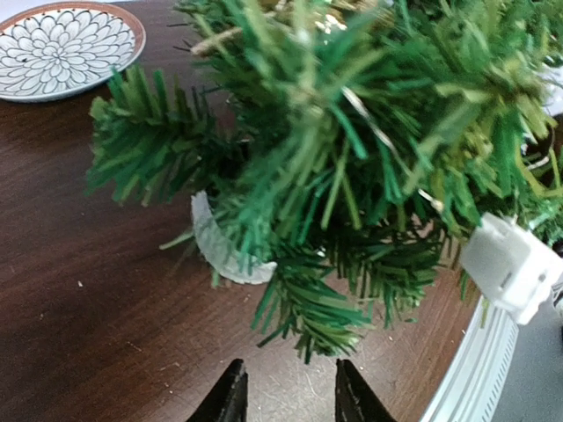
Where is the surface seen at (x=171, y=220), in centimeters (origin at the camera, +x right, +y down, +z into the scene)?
(-9.6, 0.0, 22.9)

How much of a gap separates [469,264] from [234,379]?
7.4cm

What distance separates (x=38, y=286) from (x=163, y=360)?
10.6 cm

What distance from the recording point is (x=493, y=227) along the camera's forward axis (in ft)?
0.212

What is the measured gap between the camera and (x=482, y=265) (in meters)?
0.064

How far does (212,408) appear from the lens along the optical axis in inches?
2.45

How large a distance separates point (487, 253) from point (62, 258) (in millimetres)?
244

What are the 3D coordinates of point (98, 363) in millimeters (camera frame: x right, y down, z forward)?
(-129, 97, 155)

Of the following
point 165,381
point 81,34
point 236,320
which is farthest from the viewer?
point 81,34

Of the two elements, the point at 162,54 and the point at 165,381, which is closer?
the point at 165,381

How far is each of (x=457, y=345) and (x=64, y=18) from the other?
658 mm

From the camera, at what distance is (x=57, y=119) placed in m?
0.213

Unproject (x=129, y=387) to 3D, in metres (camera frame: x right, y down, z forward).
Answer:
(-0.107, 0.112, 0.157)

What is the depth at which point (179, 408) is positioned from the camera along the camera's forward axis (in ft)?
0.543

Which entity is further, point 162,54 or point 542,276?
point 162,54

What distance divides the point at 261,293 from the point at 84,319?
0.139 meters

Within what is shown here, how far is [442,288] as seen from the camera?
34.4 cm

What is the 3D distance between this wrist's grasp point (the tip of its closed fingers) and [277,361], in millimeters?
134

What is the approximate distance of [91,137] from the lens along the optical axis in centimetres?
22.4

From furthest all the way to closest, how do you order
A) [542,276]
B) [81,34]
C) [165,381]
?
[81,34], [165,381], [542,276]

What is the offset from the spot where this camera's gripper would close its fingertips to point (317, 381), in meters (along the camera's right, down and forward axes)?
(0.022, 0.080, 0.126)

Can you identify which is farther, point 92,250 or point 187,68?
point 187,68

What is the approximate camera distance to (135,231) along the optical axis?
210 mm

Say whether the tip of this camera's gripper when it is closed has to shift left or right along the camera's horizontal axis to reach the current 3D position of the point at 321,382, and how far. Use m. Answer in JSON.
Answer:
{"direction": "right", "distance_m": 0.026}

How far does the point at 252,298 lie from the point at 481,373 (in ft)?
1.097

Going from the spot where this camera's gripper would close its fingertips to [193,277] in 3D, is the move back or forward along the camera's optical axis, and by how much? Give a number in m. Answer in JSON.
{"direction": "forward", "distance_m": 0.123}

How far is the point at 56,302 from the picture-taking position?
0.158 metres
